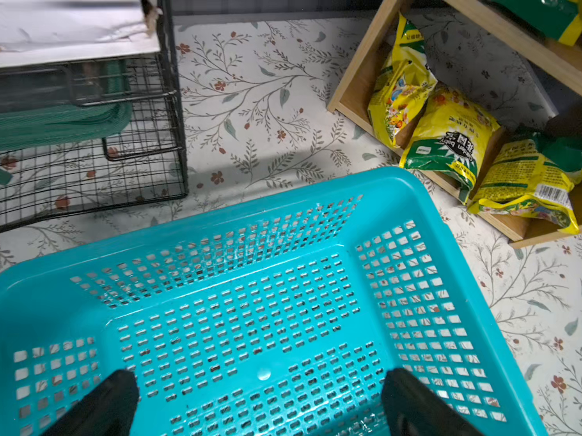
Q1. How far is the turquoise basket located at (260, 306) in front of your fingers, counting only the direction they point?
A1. I'd say 6.3 inches.

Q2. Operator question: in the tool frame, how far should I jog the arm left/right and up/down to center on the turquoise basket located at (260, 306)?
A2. It's 0.2 inches right and 4.2 inches down.

